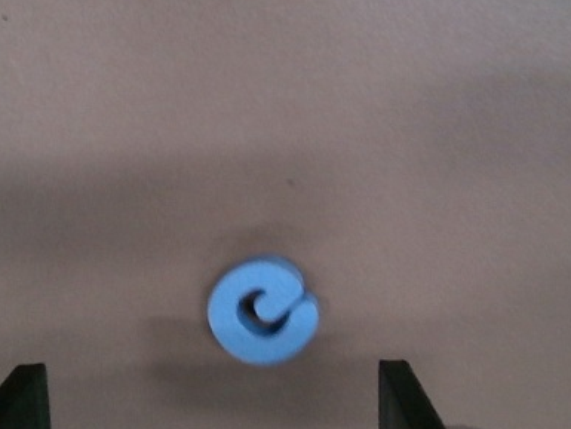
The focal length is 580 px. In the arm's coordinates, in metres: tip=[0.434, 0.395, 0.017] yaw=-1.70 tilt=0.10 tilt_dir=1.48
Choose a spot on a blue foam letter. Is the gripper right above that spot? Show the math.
Blue foam letter: at (261, 313)
Where the gripper would land: (221, 346)
Gap right in the picture ~ 0.013 m
Gap up in the picture ~ 0.014 m
Picture right, in the arm's axes = (cos(yaw), sin(yaw)) = (cos(-1.70), sin(-1.70)) = (-0.129, -0.992)
Picture up, in the arm's axes = (-sin(yaw), cos(yaw)) = (0.992, -0.129)
Move = gap right * picture right + gap up * picture up = 0.013 * (-0.129, -0.992) + 0.014 * (0.992, -0.129) = (0.012, -0.015) m
Target = tip + move = (0.434, 0.395) + (0.012, -0.015) = (0.446, 0.380) m
Distance to move = sqrt(0.012**2 + (-0.015)**2) = 0.019 m
Lined up (within 0.02 m)? 0.019 < 0.02, so yes
